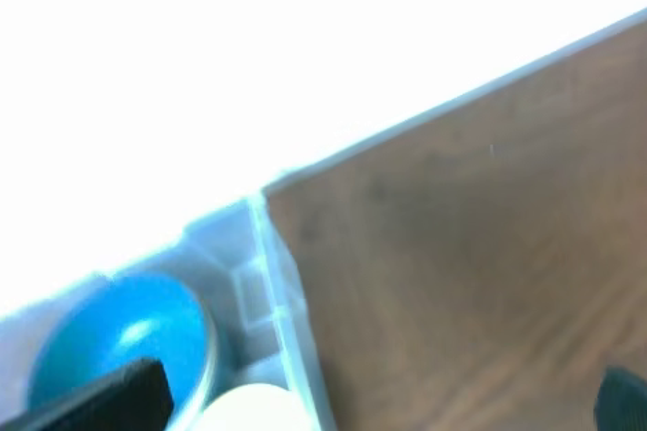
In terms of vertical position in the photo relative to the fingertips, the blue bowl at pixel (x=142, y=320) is further up.
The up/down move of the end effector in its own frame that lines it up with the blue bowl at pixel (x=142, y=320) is 8 inches down.
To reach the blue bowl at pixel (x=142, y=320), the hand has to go left.
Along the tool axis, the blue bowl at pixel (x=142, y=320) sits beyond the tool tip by 12 inches.
